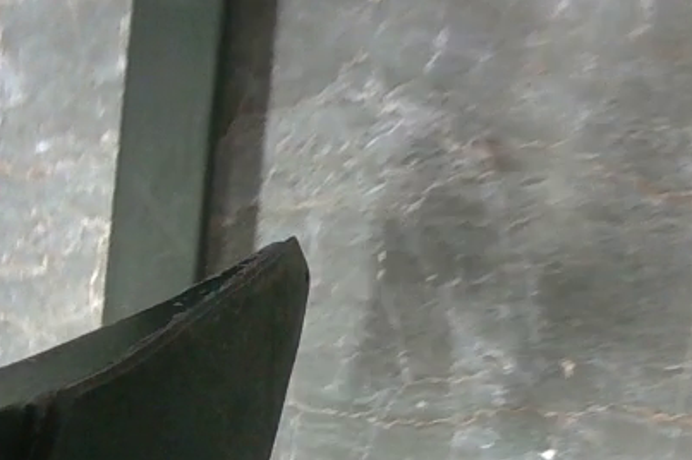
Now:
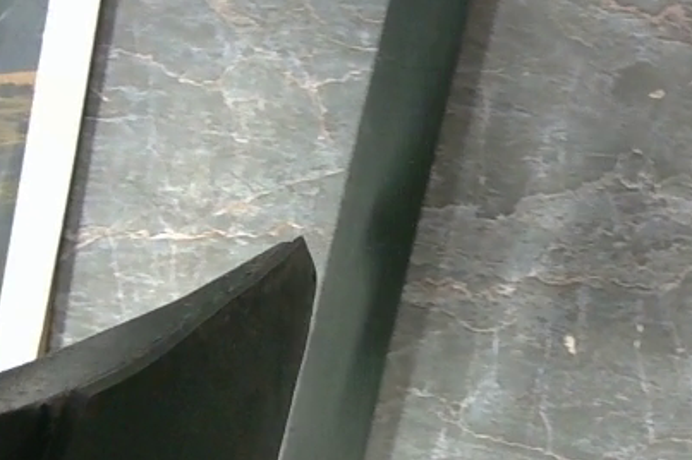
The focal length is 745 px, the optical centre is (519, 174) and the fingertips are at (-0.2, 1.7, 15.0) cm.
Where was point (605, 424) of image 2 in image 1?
[352, 367]
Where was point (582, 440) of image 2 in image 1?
[328, 386]
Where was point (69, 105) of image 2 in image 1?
out of view
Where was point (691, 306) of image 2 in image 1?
[438, 228]
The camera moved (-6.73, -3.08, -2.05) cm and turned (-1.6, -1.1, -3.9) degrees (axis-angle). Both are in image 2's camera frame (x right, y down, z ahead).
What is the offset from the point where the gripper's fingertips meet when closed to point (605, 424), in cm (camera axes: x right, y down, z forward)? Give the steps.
Match in image 1: (352, 367)
Lens distortion: small
With the camera's turn undone = (352, 367) rotated by (1.6, 1.1, 3.9) degrees = (356, 333)
Disparity in x = 356 - 605 = -249 px
Pixels from centre = 356 - 519 = -163 px
Depth = (focal length * move right - pixels from centre * move ahead) / disparity = (745 * (-6.73) - (-163) * (-2.05)) / (-249) = (-5013.85 - 334.15) / (-249) = -5348 / (-249) = 21.5 cm
Right of the camera = (x - centre x) * depth / focal length = (605 - 519) * 21.5 / 745 = 2.5 cm
Down from the camera = (y - centre y) * depth / focal length = (424 - 174) * 21.5 / 745 = 7.2 cm
Offset = (right, down, depth) - fingertips = (2.5, 7.2, 21.5) - (-0.2, 1.7, 15.0) = (2.7, 5.5, 6.5) cm
Between the fingers? no
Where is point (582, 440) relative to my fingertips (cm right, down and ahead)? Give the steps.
Match in image 1: (328, 386)
Lens distortion: small
With the camera's turn undone = (328, 386) rotated by (1.6, 1.1, 3.9) degrees = (331, 350)
Disparity in x = 331 - 582 = -251 px
Pixels from centre = 331 - 519 = -188 px
Depth = (focal length * move right - pixels from centre * move ahead) / disparity = (745 * (-6.73) - (-188) * (-2.05)) / (-251) = (-5013.85 - 385.4) / (-251) = -5399.25 / (-251) = 21.5 cm
Right of the camera = (x - centre x) * depth / focal length = (582 - 519) * 21.5 / 745 = 1.8 cm
Down from the camera = (y - centre y) * depth / focal length = (440 - 174) * 21.5 / 745 = 7.7 cm
Offset = (right, down, depth) - fingertips = (1.8, 7.7, 21.5) - (-0.2, 1.7, 15.0) = (2.0, 6.0, 6.5) cm
Between the fingers? no
